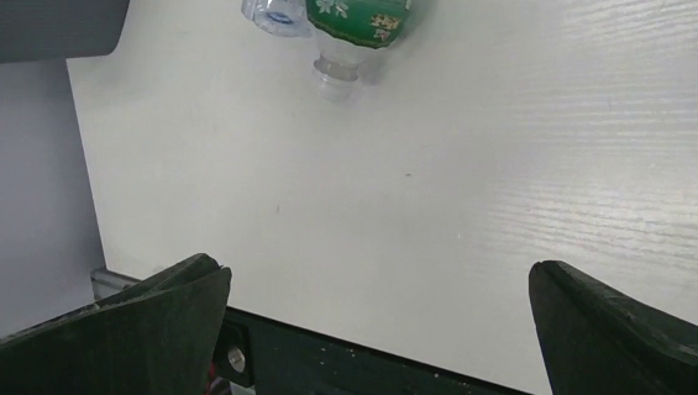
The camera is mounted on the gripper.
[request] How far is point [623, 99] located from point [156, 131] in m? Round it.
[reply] 0.50
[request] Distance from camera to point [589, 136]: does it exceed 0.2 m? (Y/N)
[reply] Y
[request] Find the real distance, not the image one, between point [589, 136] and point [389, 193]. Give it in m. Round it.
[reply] 0.15
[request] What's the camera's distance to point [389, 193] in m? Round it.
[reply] 0.39
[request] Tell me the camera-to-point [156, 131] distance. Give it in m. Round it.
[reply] 0.61
